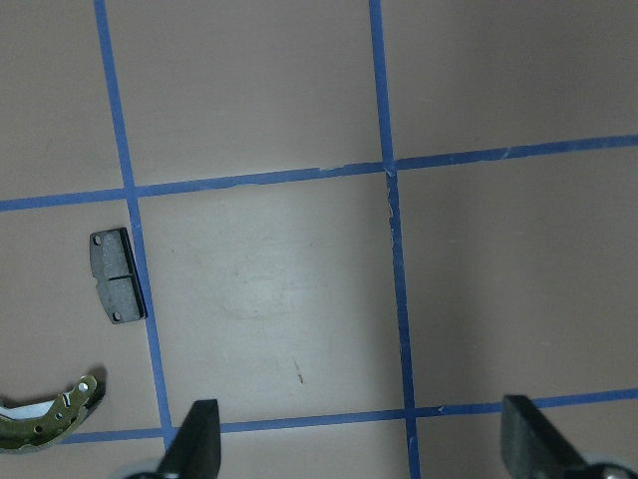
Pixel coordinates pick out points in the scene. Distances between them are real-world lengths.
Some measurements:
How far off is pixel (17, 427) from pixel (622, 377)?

0.584 m

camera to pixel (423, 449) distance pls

0.457 m

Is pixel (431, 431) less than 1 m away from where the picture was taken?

yes

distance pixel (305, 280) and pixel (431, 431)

0.194 m

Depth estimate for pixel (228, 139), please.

0.421 m

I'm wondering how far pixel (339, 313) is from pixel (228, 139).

0.192 m

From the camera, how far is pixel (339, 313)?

0.440 m

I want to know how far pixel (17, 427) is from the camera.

0.444 m

